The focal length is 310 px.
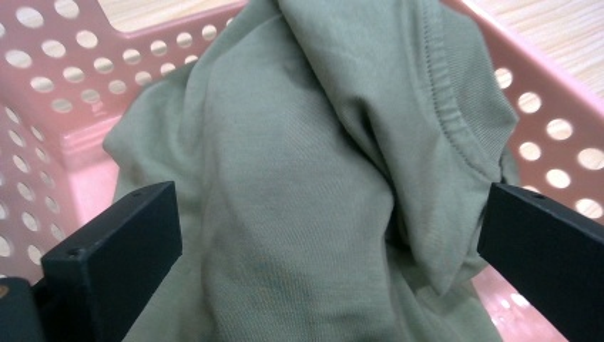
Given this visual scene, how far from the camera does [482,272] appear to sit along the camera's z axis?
157mm

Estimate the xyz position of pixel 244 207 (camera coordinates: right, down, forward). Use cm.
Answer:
(-1.9, 1.2, 10.3)

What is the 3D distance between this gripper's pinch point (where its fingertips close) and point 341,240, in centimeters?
2.3

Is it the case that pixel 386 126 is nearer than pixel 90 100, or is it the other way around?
pixel 386 126

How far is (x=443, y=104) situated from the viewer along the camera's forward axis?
12.5cm

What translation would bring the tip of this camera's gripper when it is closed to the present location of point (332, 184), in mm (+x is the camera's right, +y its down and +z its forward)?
(1, -3, -7)

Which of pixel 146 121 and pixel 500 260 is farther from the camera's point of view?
pixel 146 121

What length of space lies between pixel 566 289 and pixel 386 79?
7.7 centimetres

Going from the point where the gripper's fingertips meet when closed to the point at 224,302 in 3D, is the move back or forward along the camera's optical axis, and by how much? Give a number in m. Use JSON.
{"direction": "back", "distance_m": 0.019}

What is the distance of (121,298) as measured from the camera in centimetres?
6.3

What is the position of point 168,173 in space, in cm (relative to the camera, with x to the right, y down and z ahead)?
(-6.2, 0.1, 14.3)

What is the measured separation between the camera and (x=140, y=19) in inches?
9.81

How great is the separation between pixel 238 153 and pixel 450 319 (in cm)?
11.4

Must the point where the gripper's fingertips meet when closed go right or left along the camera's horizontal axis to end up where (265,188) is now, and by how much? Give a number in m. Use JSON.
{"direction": "left", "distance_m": 0.022}

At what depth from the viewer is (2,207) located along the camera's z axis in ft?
0.364

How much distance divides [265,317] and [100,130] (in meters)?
0.161

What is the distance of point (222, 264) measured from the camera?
9.9 centimetres

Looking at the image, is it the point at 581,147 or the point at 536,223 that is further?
the point at 581,147

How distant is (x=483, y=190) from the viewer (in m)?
0.126

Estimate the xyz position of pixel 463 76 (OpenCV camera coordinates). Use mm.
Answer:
(64, -38, 123)

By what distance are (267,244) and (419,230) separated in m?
0.058

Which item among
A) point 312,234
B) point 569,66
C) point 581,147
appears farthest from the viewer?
point 569,66

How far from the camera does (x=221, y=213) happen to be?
106mm

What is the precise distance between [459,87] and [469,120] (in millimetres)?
14

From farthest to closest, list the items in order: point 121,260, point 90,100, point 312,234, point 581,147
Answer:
point 90,100
point 581,147
point 312,234
point 121,260

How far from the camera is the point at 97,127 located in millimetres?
185

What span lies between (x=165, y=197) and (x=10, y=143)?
0.109m
